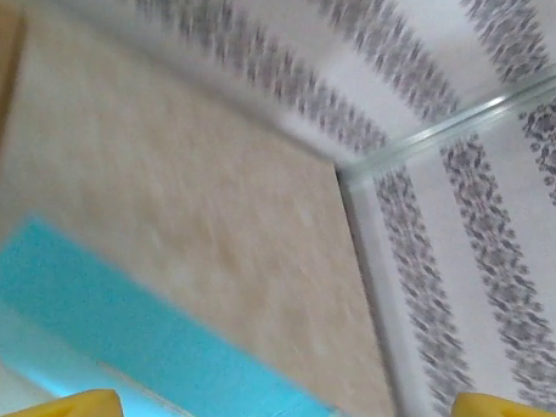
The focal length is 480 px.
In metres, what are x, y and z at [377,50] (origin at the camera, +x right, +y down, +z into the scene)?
(0.132, -0.208, 0.645)

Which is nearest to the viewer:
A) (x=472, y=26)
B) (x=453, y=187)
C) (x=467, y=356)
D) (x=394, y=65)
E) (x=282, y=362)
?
(x=282, y=362)

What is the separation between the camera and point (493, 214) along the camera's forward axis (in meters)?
0.769

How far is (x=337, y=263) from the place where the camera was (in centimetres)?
74.6

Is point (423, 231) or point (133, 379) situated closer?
point (133, 379)

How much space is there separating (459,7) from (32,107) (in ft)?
1.633

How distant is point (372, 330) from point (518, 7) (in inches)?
19.49

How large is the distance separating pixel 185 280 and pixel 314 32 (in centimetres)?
33.9

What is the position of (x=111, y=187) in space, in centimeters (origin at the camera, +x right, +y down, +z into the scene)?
(-15.0, -1.8, 43.5)

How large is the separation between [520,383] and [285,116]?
1.749 ft

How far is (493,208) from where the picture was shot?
2.531 feet

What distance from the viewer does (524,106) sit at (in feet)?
2.537

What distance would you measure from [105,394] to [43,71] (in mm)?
409

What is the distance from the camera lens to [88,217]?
1.314ft

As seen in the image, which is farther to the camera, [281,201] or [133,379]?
[281,201]

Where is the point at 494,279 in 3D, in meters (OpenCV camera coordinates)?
(0.342, 0.112, 0.745)

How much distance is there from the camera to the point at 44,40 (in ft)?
1.439

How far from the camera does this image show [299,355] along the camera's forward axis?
56.8cm

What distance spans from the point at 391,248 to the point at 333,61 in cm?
36.5

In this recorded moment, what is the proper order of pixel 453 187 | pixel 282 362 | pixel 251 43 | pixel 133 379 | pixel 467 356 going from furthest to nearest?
1. pixel 453 187
2. pixel 467 356
3. pixel 251 43
4. pixel 282 362
5. pixel 133 379

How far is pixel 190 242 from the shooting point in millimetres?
490

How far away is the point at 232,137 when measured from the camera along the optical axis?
2.083 ft

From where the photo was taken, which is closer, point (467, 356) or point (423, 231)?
point (467, 356)
